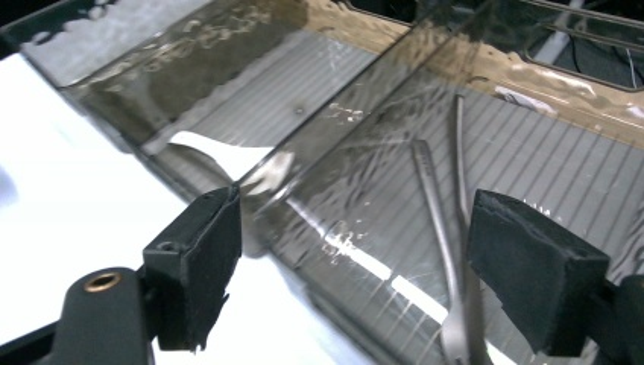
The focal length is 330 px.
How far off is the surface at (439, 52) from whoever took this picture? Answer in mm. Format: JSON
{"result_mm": 230}

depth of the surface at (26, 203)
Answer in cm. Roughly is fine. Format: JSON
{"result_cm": 29}

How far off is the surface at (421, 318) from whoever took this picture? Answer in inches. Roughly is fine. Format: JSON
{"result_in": 8}

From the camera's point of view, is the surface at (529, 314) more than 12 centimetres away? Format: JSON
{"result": false}

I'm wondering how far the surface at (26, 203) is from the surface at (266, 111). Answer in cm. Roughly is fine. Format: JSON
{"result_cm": 23}

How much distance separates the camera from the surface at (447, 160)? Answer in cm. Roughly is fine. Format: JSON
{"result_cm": 26}

